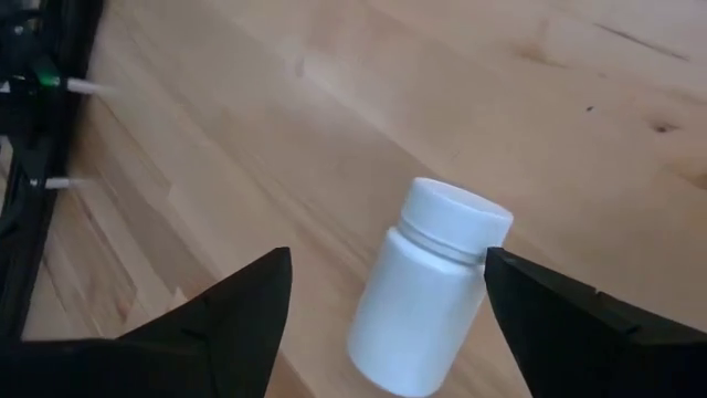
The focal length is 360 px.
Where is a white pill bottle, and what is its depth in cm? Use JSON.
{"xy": [425, 290], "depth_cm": 11.6}
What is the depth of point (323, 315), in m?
0.185
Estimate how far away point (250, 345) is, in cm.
7.5
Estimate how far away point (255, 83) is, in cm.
20.9
